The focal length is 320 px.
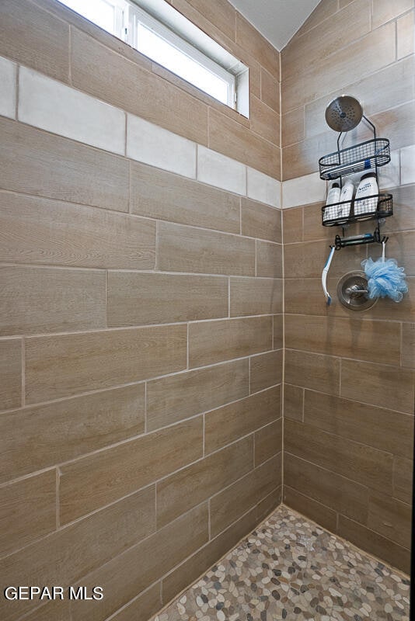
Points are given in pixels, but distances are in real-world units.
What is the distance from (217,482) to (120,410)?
0.62 meters

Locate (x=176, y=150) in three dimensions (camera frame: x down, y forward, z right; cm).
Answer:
(-59, 118, -12)

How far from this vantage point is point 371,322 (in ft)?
4.47

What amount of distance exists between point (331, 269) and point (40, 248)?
1206mm

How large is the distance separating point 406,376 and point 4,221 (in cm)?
148

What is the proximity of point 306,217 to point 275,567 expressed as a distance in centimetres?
155

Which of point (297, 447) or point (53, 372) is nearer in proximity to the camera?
point (53, 372)

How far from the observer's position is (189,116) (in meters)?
1.23

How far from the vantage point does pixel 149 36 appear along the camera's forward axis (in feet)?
4.07

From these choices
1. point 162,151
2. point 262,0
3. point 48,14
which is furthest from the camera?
point 262,0

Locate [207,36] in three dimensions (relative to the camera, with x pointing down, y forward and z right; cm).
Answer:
(-115, 132, 0)

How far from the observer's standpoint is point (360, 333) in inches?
55.1

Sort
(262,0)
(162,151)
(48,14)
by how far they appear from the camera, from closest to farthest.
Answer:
(48,14)
(162,151)
(262,0)

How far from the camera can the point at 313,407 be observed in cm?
157

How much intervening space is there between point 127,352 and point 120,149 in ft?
2.16

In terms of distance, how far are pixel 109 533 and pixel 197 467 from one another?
38 cm

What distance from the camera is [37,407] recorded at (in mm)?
861

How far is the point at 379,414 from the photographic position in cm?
135

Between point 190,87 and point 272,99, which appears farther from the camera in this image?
point 272,99

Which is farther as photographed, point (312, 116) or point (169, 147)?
point (312, 116)

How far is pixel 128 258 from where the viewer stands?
41.1 inches

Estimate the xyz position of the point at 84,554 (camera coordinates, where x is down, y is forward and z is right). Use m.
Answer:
(0.74, 0.96, -0.37)

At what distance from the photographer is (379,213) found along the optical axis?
1229 millimetres
